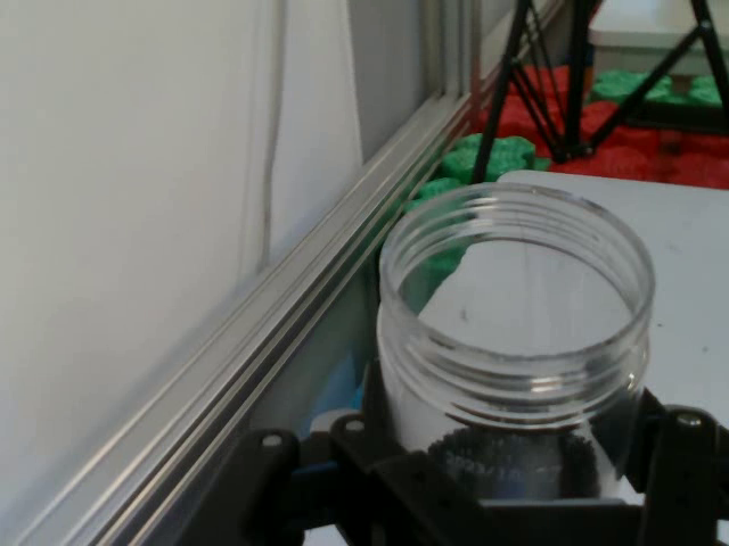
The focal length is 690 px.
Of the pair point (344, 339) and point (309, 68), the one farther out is point (344, 339).
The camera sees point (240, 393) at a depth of 58.9 centimetres.
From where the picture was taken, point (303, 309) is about 66.3 centimetres away.
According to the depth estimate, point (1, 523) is 48.3 centimetres from the camera.
